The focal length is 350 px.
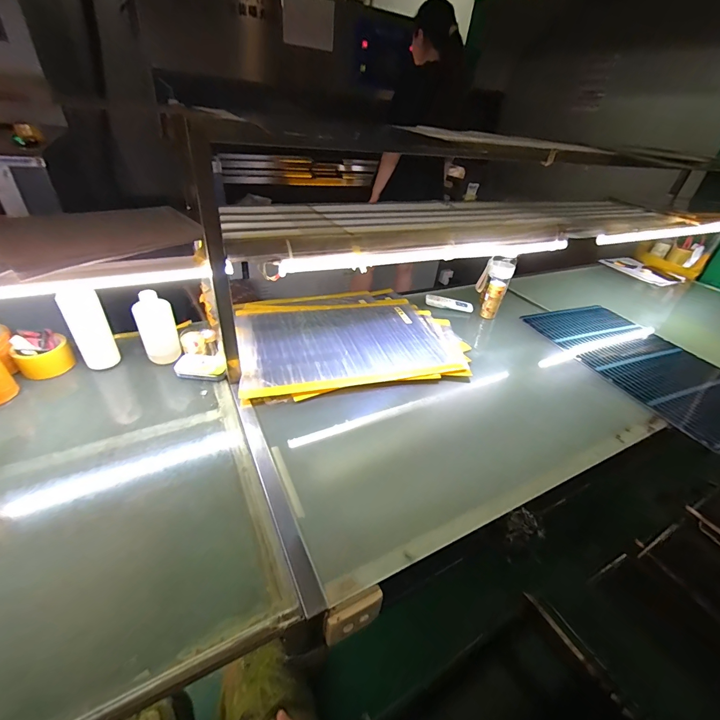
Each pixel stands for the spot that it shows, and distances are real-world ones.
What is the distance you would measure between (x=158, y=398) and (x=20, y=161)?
879 millimetres

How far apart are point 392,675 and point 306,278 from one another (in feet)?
5.335

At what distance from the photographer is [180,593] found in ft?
1.524

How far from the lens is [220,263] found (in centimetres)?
64.6

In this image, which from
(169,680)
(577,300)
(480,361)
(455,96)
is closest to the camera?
(169,680)

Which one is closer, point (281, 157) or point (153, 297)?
point (153, 297)

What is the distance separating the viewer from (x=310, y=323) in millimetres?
1001

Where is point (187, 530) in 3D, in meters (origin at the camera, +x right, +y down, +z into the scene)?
(-0.257, 0.254, 0.523)

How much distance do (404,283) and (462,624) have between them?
1560mm

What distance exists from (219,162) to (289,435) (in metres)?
1.259

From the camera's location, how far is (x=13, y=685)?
14.77 inches

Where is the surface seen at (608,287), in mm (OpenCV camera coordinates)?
(1252, -366, 1765)

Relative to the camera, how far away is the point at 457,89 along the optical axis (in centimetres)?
160.4

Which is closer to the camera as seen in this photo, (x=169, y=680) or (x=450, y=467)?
(x=169, y=680)

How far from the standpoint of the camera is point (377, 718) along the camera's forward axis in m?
0.760

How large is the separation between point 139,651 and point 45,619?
12.5 centimetres

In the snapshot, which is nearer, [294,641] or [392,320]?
[294,641]

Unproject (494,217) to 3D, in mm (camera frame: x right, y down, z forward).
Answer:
(401, -423, 1041)

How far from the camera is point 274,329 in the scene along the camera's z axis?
0.960m

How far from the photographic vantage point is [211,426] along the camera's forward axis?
675mm

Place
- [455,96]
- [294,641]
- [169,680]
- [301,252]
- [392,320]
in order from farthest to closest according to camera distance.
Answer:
1. [455,96]
2. [392,320]
3. [301,252]
4. [294,641]
5. [169,680]

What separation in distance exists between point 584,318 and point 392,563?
1147 mm

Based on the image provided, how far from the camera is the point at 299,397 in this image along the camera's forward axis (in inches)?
30.19
